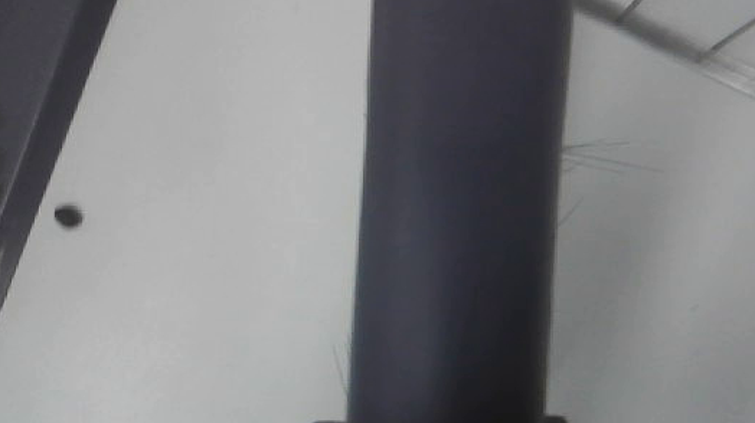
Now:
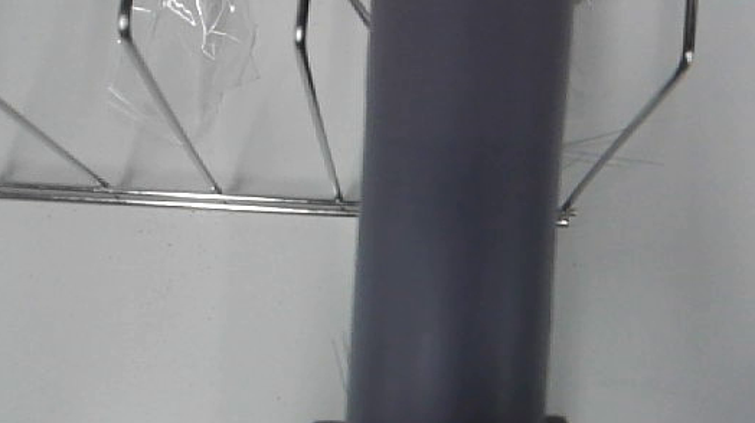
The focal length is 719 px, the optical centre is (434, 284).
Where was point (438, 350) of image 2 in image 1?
moved
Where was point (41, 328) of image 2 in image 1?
[694, 181]
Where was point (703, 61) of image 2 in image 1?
out of view
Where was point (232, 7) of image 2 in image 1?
out of view
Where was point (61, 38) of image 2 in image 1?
out of view
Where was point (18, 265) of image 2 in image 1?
[695, 126]
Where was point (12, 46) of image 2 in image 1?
out of view
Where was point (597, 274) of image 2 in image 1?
out of view
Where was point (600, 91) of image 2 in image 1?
out of view
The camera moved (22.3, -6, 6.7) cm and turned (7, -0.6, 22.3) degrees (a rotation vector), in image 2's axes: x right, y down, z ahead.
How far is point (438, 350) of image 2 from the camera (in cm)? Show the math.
Same point in image 1: it moved, so can't triangulate
Depth ≈ 9.5 cm
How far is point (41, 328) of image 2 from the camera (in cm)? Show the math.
Same point in image 1: (694, 181)
Lens distortion: small
With the camera's turn undone = (694, 181) rotated by (-7, 0.6, -22.3) degrees = (657, 176)
Shift in x = 657 - 41 = 616 px
Pixels from centre = 657 - 434 = 223 px
Depth = (focal length · move right - pixels from centre · move ahead) / shift = (719 · 22.3 - 223 · 6.7) / 616 = (16033.7 - 1494.1) / 616 = 14539.6 / 616 = 23.6 cm
